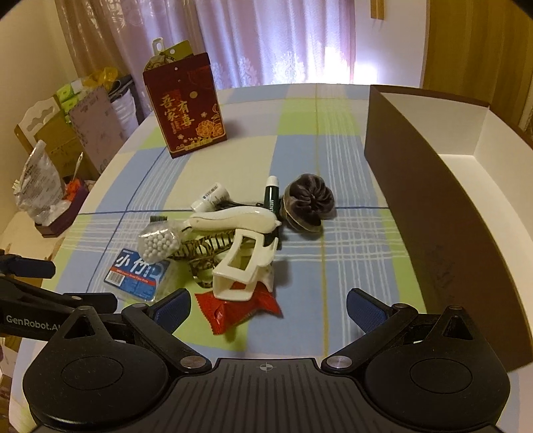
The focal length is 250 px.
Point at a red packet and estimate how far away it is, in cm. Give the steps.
Position in the image: (238, 308)
Edges: (204, 315), (273, 295)
Apparent size = sqrt((273 - 204)^2 + (315 - 295)^2) = 72 px
Actual size ≈ 6.5 cm
Distance from the camera = focal length * actual size / apparent size = 250 * 6.5 / 72 = 22.6 cm
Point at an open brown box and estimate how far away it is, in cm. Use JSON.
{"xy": [433, 187], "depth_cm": 17.6}
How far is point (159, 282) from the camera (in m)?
0.23
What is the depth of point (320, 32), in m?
1.03
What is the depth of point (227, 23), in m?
1.02
